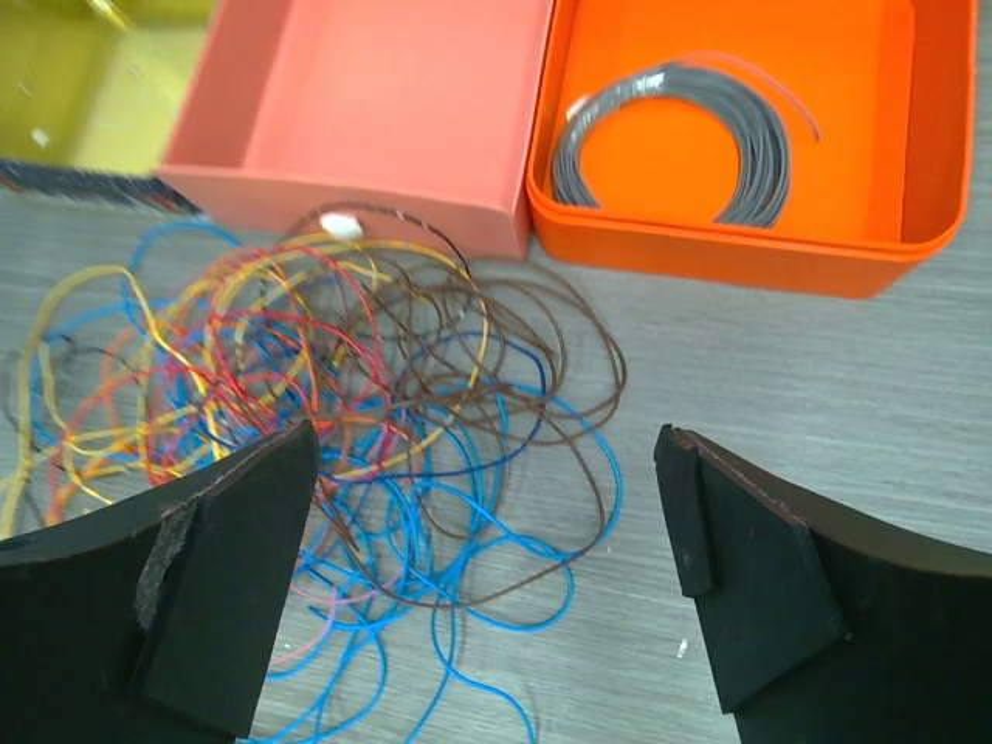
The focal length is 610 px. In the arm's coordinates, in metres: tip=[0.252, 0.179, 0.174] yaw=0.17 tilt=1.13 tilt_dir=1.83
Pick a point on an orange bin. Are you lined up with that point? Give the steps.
Orange bin: at (879, 70)
Going straight down, the gripper lands at: (547, 487)
Offset right in the image ~ 0.180 m
Offset up in the image ~ 0.218 m
Image right, in the arm's axes = (cos(yaw), sin(yaw)) = (cos(0.17), sin(0.17)) = (0.986, 0.169)
Image up, in the arm's axes = (-sin(yaw), cos(yaw)) = (-0.169, 0.986)
Move = offset right * image right + offset up * image up = 0.180 * (0.986, 0.169) + 0.218 * (-0.169, 0.986) = (0.141, 0.245) m
New position = tip + move = (0.252, 0.179) + (0.141, 0.245) = (0.393, 0.424) m
Length of the move = sqrt(0.141**2 + 0.245**2) = 0.283 m
Lined up (within 0.02 m)? 0.283 >= 0.02, so no
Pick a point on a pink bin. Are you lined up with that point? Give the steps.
Pink bin: at (394, 104)
Going straight down, the gripper lands at: (547, 487)
Offset right in the image ~ -0.088 m
Offset up in the image ~ 0.223 m
Image right, in the arm's axes = (cos(yaw), sin(yaw)) = (cos(0.17), sin(0.17)) = (0.986, 0.169)
Image up, in the arm's axes = (-sin(yaw), cos(yaw)) = (-0.169, 0.986)
Move = offset right * image right + offset up * image up = -0.088 * (0.986, 0.169) + 0.223 * (-0.169, 0.986) = (-0.124, 0.205) m
New position = tip + move = (0.252, 0.179) + (-0.124, 0.205) = (0.128, 0.384) m
Length of the move = sqrt((-0.124)**2 + 0.205**2) = 0.240 m
Lined up (within 0.02 m)? 0.240 >= 0.02, so no
